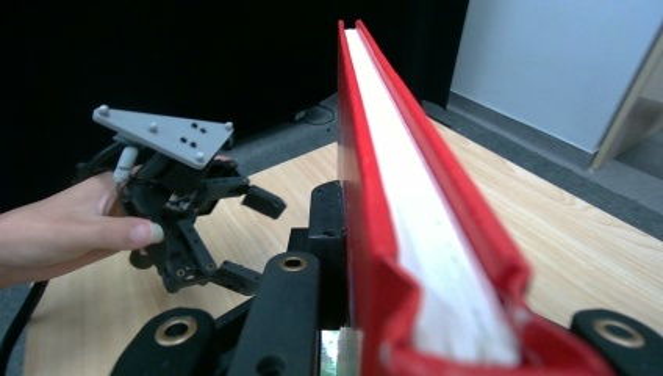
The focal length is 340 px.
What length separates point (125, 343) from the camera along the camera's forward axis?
0.314 metres

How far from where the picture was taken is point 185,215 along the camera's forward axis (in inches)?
10.26

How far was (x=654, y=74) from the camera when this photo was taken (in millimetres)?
1108

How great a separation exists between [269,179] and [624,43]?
1.311 metres

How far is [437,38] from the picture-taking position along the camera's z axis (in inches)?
55.83

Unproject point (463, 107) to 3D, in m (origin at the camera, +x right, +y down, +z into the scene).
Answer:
(0.697, -0.420, 1.771)

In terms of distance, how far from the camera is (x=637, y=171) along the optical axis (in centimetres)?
134.7

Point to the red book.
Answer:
(422, 204)

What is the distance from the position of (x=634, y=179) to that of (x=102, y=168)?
5.660 ft

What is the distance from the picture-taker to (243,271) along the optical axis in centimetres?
25.7

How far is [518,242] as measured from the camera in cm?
37.7

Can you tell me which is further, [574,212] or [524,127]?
[524,127]

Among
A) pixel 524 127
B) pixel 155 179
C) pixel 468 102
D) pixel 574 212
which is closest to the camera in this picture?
pixel 155 179

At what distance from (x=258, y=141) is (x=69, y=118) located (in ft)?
2.641

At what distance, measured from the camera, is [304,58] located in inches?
57.26

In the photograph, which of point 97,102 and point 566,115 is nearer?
point 97,102

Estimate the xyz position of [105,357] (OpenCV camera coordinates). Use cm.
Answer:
(-20.3, 15.4, 30.4)

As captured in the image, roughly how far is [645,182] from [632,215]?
0.229 m
